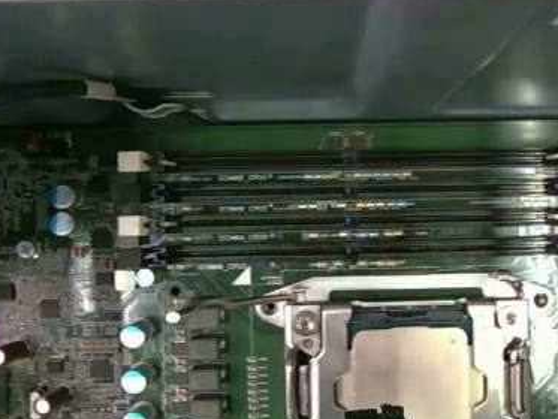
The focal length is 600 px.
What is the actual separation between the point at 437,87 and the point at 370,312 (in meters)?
0.08

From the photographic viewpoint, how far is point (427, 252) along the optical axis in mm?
201

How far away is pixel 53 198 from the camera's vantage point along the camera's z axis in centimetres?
20.3

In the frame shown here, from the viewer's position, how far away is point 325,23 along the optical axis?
0.11 m

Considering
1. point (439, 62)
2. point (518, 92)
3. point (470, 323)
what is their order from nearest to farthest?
1. point (439, 62)
2. point (518, 92)
3. point (470, 323)

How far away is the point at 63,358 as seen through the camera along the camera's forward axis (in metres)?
0.21

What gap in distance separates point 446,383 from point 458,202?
0.201 ft

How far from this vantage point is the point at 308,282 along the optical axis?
0.670 ft

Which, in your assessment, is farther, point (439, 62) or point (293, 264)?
point (293, 264)

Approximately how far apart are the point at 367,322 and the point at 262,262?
4.1 cm

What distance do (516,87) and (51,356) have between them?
174 millimetres

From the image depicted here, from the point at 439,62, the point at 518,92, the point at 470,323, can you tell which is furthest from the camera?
the point at 470,323

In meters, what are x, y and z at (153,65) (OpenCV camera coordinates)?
(-0.030, -0.035, 0.146)

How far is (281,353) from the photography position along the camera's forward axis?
20.6cm

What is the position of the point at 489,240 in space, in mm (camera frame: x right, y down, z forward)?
(73, 11, 199)

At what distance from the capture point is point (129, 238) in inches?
7.60

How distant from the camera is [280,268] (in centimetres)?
20.6

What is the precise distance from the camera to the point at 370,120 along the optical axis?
0.653 ft

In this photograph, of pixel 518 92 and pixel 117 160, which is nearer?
pixel 518 92

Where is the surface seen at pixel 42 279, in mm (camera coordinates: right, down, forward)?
(-80, 24, 212)

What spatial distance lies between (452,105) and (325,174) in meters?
0.05

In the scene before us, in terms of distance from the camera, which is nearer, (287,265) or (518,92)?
(518,92)

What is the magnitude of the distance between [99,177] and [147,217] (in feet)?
0.10
